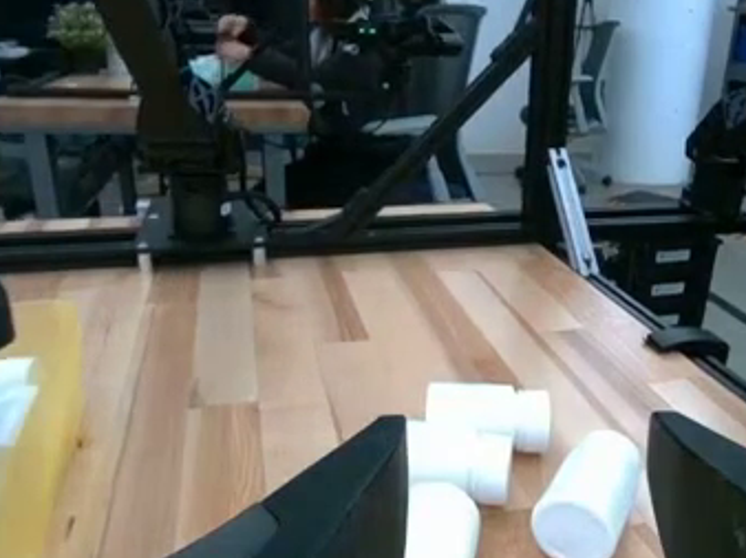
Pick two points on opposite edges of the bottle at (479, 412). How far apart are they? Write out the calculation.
Physical span ≈ 7.0 cm
Edge pixels: (427, 405), (549, 423)
Apparent span = √((549 - 427)² + (423 - 405)²) = 123 px
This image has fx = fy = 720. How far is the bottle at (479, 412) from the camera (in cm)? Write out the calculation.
Depth = focal length · physical span / apparent span = 720 · 7.0 / 123 = 41.0 cm
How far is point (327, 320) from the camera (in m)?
0.593
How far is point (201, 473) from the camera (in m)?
0.395
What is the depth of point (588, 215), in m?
0.840
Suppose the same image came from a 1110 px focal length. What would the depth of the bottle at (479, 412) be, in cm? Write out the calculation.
Depth = focal length · physical span / apparent span = 1110 · 7.0 / 123 = 63.2 cm
